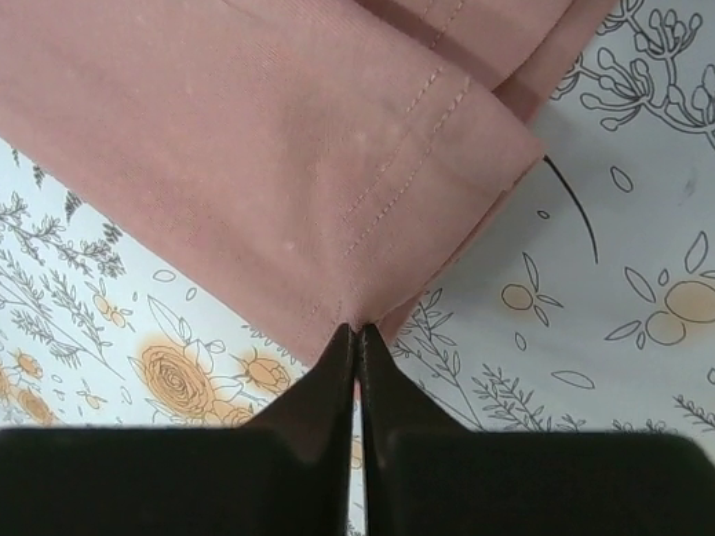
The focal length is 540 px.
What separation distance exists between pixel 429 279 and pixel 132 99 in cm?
10.8

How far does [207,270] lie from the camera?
0.190m

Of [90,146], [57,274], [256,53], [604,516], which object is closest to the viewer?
[604,516]

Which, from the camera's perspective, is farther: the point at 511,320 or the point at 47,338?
the point at 47,338

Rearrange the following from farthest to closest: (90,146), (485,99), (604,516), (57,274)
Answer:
(57,274), (90,146), (485,99), (604,516)

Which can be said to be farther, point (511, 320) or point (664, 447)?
point (511, 320)

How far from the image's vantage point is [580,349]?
0.484ft

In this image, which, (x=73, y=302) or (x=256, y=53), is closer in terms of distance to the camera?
(x=256, y=53)

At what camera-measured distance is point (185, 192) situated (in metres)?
0.178

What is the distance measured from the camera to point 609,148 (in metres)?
0.121

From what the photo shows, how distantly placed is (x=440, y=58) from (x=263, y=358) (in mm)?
132

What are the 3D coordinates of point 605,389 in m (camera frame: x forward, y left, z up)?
(0.150, -0.069, -0.034)

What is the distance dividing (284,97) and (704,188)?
4.08 inches

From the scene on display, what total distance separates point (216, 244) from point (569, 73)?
0.119m

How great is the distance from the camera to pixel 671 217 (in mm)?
122

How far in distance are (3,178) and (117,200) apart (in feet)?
0.248

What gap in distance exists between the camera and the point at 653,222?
0.408ft

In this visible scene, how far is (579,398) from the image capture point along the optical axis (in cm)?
15.5

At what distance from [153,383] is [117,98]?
13.5 centimetres

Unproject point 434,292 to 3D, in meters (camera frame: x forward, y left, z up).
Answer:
(0.160, -0.023, -0.007)

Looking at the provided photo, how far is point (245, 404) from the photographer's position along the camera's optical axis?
22.7 centimetres

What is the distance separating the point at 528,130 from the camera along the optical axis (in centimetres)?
12.3

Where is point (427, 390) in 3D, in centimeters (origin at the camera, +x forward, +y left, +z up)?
(17.9, -2.3, -4.0)
